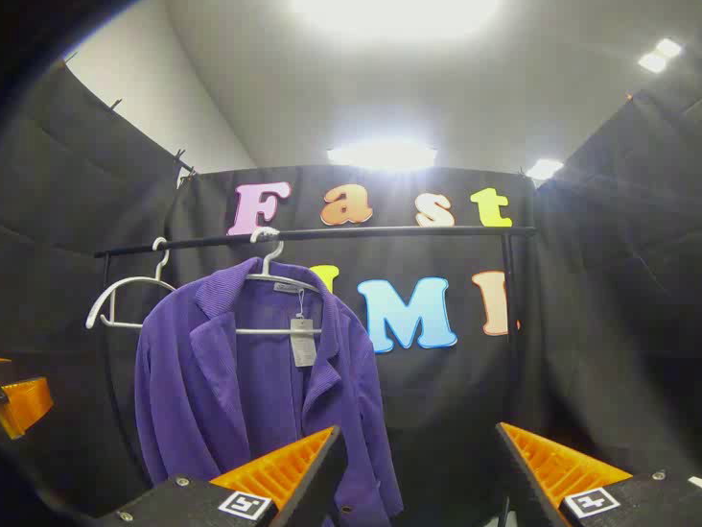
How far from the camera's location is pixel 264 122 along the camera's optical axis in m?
2.46

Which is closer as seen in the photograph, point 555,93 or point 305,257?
point 305,257

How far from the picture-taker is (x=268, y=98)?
214.7 cm

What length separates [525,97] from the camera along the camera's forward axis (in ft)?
5.71

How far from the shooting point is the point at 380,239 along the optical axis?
3.874ft

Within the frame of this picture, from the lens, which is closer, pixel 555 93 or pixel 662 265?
pixel 662 265

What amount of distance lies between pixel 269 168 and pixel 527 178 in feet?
4.18

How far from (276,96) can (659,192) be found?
2.56m

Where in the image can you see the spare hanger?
(127, 300)

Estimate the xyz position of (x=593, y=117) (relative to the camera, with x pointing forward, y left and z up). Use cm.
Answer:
(166.0, -184.6, 145.7)

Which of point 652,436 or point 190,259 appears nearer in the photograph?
point 652,436

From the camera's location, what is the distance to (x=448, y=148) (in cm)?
261.9

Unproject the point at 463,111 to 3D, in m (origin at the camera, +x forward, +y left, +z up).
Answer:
(2.093, -0.821, 1.421)

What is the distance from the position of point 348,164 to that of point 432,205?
18.28 inches

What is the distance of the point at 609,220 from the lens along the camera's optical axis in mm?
655

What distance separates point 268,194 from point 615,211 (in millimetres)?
1322

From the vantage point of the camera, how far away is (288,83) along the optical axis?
198.3cm

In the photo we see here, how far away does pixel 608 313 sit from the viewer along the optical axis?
0.63 metres
